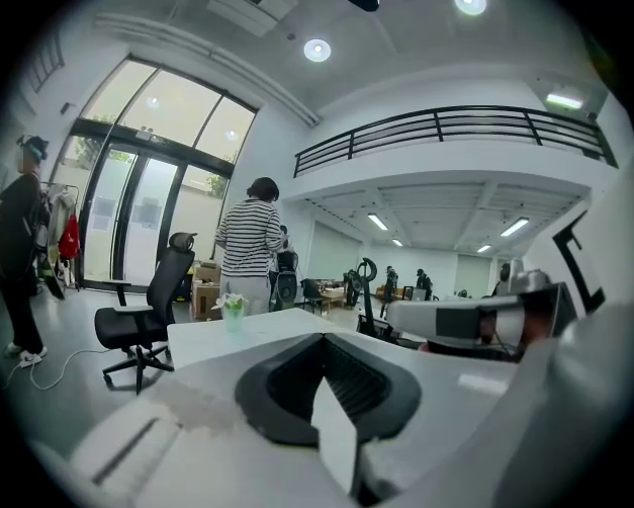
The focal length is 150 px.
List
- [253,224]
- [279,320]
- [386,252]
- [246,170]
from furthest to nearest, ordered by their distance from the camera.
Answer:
[386,252] > [246,170] > [253,224] > [279,320]

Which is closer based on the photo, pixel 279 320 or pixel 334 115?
pixel 279 320

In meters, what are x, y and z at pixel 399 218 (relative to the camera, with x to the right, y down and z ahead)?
(2.140, -0.932, 3.604)

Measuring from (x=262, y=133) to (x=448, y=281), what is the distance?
23.739ft

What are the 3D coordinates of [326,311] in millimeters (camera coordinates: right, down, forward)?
(230, 1453, 3725)

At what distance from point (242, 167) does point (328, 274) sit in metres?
3.661

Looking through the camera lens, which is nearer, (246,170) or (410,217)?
(246,170)

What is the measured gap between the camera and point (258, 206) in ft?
3.365

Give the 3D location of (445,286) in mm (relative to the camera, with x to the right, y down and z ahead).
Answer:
(4668, 1196, 4516)

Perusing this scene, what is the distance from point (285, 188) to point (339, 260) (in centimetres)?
286.8

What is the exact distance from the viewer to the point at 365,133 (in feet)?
7.499

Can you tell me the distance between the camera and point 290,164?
131.32 inches

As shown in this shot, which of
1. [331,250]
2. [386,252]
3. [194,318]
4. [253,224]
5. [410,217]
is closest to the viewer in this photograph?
[253,224]

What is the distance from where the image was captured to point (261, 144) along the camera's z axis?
9.138 feet

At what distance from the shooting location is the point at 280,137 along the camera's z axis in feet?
10.011

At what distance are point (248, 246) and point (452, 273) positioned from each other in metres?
6.428

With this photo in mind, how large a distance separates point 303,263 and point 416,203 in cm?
294.9

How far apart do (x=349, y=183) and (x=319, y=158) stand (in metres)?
1.234

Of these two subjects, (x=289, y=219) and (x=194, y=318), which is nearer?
(x=194, y=318)

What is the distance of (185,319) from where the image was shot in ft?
5.422

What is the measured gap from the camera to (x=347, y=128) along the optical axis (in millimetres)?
2594

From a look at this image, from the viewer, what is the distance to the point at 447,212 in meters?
2.588

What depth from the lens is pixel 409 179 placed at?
1.769 m
